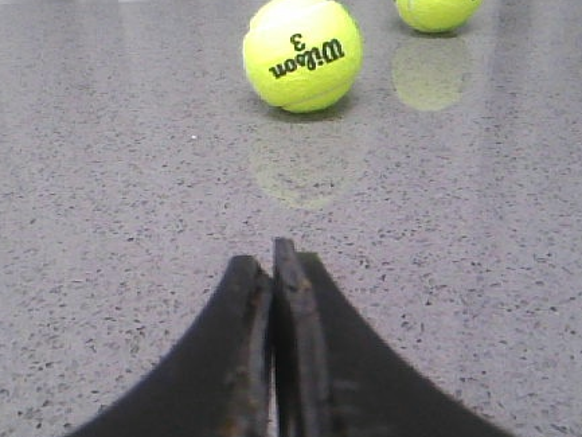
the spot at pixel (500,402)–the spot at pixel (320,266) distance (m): 0.11
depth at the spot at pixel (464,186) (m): 0.31
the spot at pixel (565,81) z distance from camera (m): 0.42
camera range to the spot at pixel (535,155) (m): 0.33
